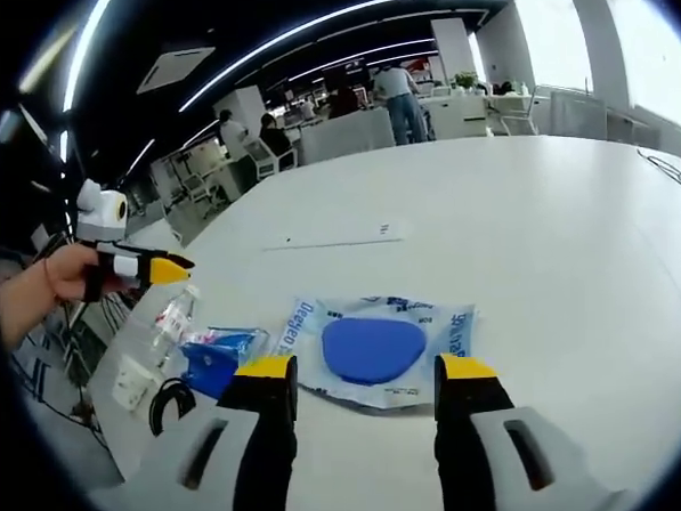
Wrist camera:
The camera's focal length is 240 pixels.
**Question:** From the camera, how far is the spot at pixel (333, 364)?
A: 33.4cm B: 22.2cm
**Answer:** B

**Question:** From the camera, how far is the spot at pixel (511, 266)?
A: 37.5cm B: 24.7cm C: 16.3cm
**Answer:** B

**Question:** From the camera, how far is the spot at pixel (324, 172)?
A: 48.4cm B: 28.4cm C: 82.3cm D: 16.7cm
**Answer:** C

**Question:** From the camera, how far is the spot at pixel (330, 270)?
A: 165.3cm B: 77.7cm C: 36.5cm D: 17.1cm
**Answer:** C

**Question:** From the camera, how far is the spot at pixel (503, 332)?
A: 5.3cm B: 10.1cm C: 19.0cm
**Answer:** C

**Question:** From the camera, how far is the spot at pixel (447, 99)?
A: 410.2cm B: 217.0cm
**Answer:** B

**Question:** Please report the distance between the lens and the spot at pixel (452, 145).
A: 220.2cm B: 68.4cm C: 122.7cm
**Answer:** B

